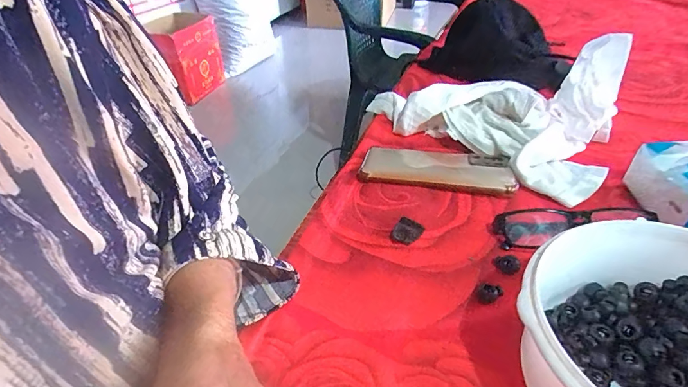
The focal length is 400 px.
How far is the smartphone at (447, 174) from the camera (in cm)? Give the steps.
Opposite edges: (359, 167), (519, 185)
True size across the view ≈ 18.2 cm
Size in the image = √((519 - 359)² + (185 - 167)²) = 161 px
Distance = focal length × true size / size in the image = 400 × 18.2 / 161 = 45.2 cm
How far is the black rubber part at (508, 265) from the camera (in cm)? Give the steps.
Opposite edges: (493, 264), (520, 264)
True size across the view ≈ 2.4 cm
Size in the image = 520 - 493 = 27 px
Distance = focal length × true size / size in the image = 400 × 2.4 / 27 = 35.6 cm
